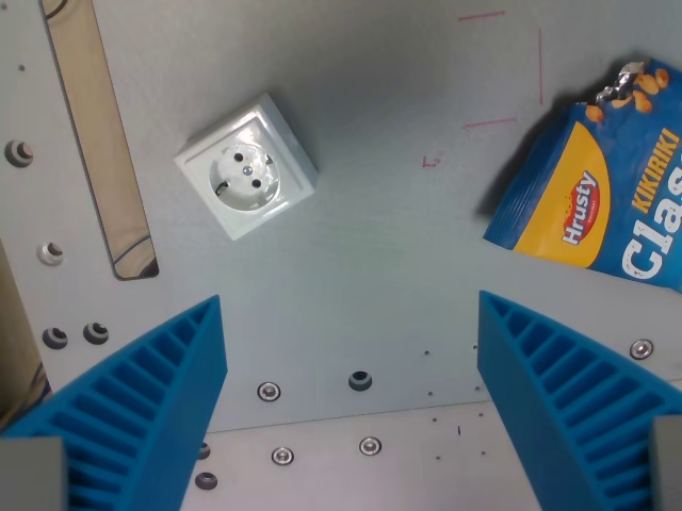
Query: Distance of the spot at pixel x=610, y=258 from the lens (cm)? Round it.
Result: Roughly 43 cm
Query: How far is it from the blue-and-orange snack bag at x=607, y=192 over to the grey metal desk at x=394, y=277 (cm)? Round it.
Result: Roughly 15 cm
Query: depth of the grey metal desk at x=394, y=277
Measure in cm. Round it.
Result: Roughly 47 cm
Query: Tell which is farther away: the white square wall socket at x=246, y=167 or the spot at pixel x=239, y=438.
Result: The spot at pixel x=239, y=438
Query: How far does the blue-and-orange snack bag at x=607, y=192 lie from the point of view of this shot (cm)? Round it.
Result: Roughly 41 cm
